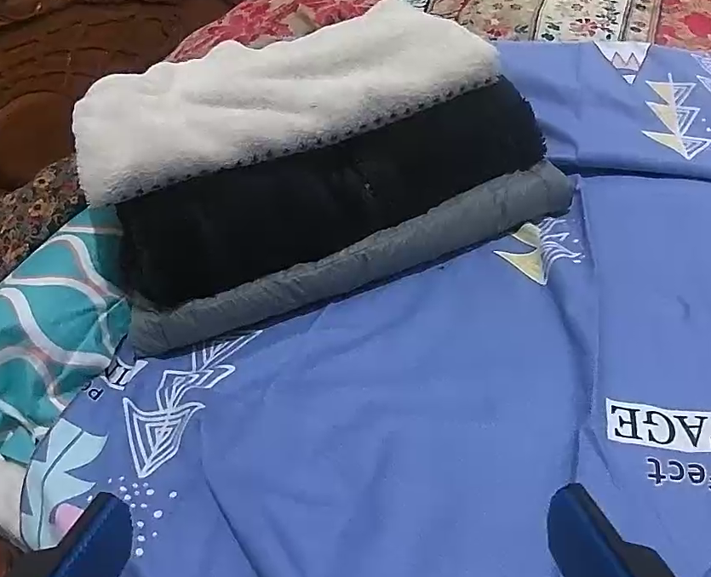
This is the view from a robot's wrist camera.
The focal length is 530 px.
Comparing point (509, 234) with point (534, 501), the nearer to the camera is point (534, 501).
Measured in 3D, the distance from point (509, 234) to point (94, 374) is 44.7cm.
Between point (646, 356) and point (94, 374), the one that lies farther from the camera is point (94, 374).
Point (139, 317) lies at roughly 49.3cm from the camera.
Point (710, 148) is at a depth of 52.9cm.
